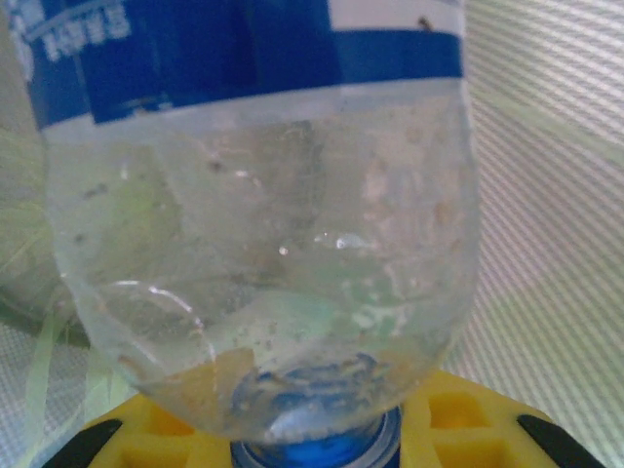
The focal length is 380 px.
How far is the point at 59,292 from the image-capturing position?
0.735 feet

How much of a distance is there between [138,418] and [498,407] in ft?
0.20

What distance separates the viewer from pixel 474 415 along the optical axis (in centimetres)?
6.8

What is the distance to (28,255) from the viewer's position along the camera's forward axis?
0.21 m

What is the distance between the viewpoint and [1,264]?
0.683 ft

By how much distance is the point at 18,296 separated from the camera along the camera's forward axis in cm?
21.3

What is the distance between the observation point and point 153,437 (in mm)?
60

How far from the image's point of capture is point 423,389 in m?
0.07

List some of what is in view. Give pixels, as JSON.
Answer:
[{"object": "clear blue-labelled bottle", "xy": [263, 244]}]

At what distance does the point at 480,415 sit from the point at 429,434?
0.041 feet

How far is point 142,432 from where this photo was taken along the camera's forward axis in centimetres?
6.0

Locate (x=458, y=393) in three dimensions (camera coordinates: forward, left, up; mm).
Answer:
(72, -28, -30)

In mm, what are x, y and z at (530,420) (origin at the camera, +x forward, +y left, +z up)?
(63, -36, -31)
